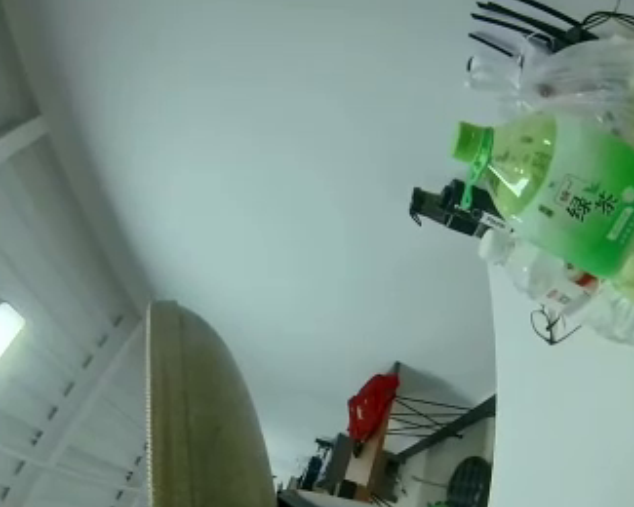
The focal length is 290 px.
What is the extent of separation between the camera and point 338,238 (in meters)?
1.23

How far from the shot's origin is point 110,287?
6.498 ft

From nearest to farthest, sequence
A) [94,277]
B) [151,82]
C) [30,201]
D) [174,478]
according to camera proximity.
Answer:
[174,478], [151,82], [30,201], [94,277]

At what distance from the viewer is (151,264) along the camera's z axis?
5.468 ft

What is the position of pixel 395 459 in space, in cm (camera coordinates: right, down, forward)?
(85.9, 194.0, 243.6)

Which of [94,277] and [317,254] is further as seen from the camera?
[94,277]

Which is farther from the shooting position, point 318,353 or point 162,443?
point 318,353

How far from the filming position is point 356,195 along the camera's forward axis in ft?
3.58

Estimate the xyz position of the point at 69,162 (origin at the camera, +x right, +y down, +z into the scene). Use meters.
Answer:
(-1.279, -0.589, 1.306)

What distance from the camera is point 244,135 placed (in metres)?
1.06

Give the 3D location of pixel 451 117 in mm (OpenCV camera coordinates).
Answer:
(383, -397, 850)

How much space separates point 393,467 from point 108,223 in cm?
320.4

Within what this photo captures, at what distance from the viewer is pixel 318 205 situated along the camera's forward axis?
115.8 cm

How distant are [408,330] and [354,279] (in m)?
0.39

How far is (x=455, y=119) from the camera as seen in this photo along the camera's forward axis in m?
0.85

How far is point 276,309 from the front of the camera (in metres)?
1.60

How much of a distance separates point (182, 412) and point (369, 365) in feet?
5.75

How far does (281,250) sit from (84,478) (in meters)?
2.83

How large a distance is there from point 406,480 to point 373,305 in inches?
80.29

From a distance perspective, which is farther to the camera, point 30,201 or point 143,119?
point 30,201

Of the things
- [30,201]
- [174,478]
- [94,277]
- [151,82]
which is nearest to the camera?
[174,478]

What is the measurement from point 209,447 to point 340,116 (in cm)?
100.4

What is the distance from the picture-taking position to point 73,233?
1.58 m
